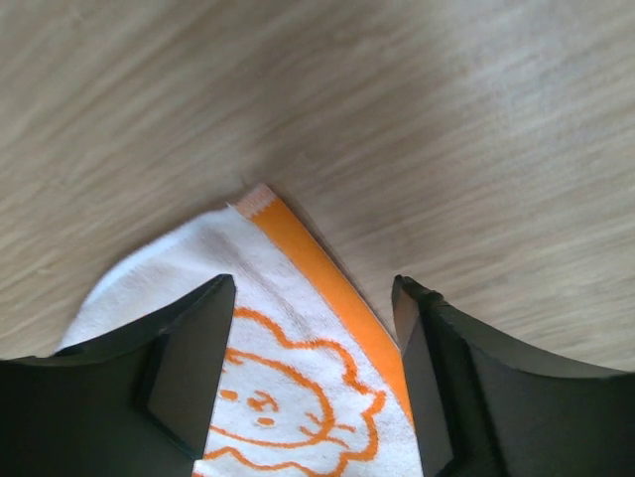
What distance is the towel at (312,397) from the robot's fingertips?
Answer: 104 mm
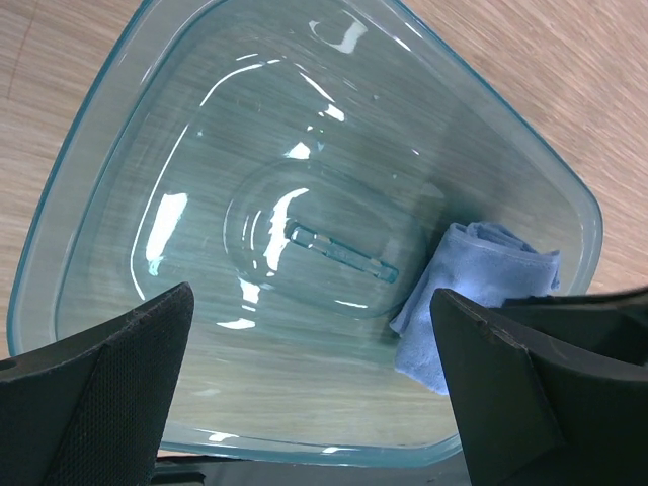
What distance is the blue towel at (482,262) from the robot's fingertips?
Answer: 186 mm
